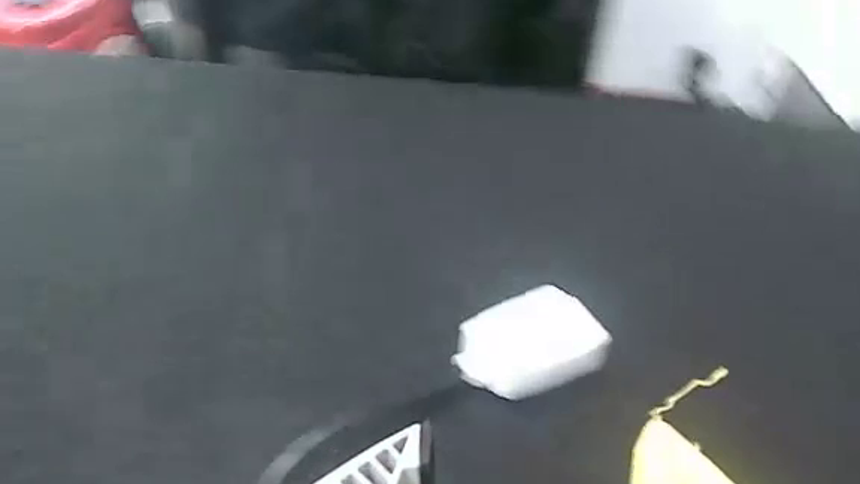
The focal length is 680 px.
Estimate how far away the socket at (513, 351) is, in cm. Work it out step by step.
Physical span ≈ 6.2 cm
Endpoints: (460, 375), (593, 316)
Apparent span = √((593 − 460)² + (375 − 316)²) = 145 px
Distance = focal length × physical span ÷ apparent span = 680 × 6.2 ÷ 145 = 29.1 cm
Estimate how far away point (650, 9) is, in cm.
165.3
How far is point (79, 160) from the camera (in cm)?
35.3
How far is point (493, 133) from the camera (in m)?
0.41
